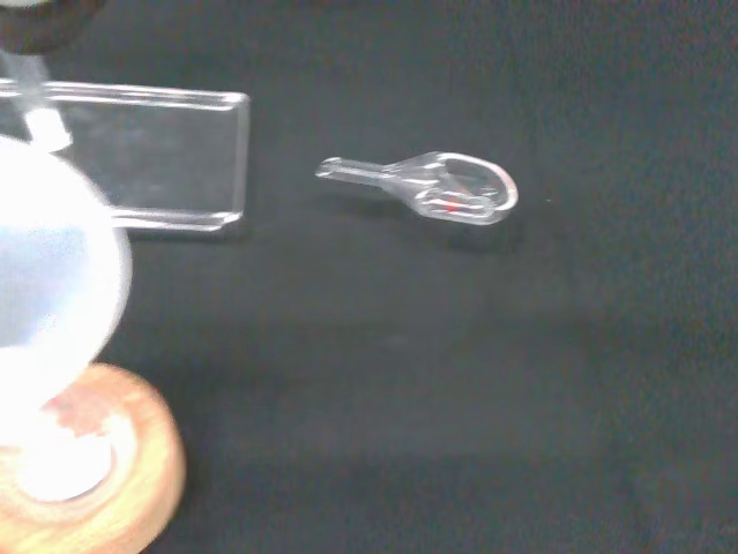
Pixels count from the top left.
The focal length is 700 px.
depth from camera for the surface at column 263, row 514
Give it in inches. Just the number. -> 11.6
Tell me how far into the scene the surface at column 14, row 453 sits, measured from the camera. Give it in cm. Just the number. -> 25.9
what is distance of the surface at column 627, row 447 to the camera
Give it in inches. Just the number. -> 13.0
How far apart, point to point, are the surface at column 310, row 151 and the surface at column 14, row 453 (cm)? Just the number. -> 22.7
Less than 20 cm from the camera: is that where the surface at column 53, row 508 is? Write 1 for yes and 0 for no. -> 0
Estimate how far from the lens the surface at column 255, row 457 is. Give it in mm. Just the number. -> 307
